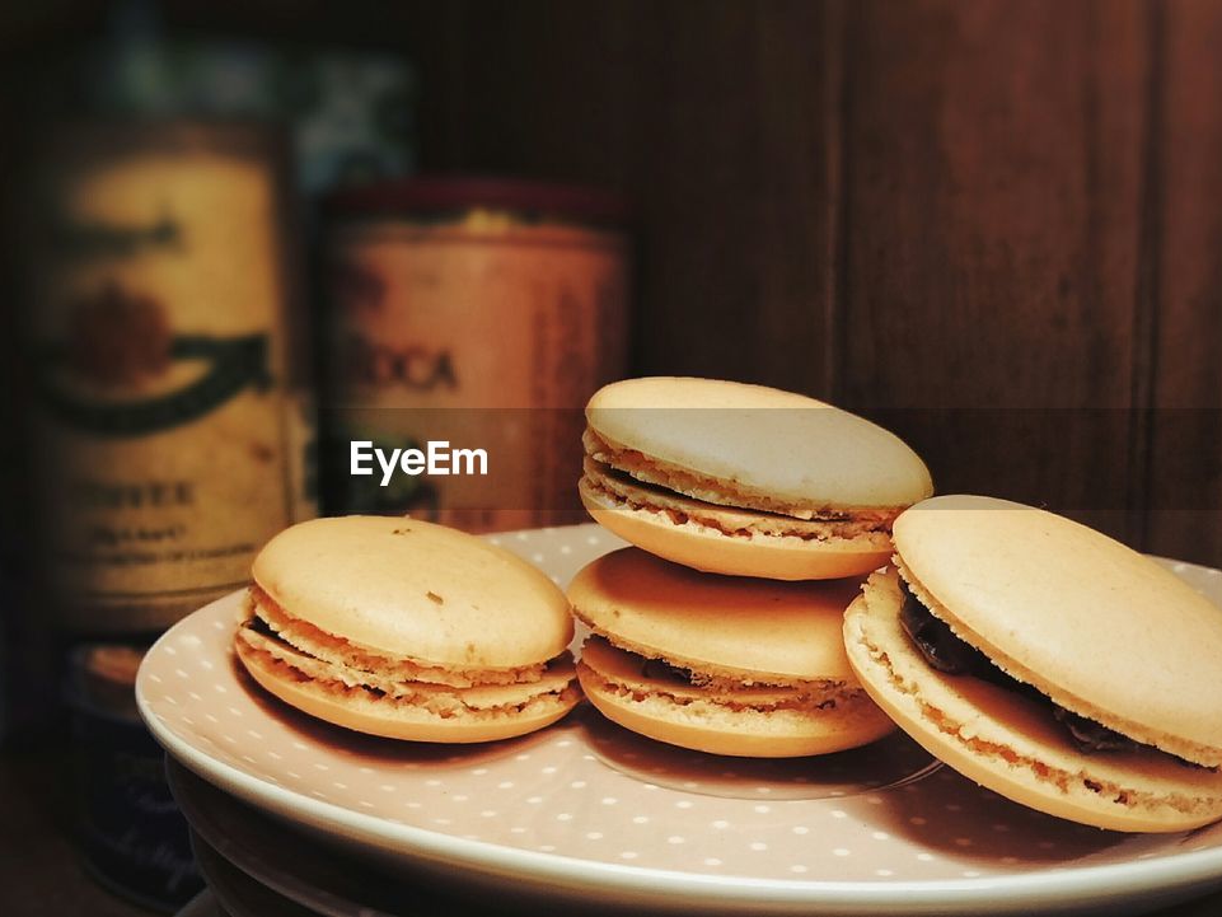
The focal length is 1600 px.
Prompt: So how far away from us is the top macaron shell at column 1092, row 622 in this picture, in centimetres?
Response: Around 18.4 cm

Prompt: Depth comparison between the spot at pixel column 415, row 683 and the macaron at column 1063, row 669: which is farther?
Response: The spot at pixel column 415, row 683

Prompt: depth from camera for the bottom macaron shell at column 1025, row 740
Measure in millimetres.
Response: Around 183 mm

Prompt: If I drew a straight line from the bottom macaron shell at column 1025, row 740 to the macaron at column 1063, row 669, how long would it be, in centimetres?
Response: Around 1.1 cm

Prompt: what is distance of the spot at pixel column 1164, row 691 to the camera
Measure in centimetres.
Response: Around 17.7 cm

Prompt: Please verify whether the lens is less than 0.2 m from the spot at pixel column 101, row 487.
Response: No

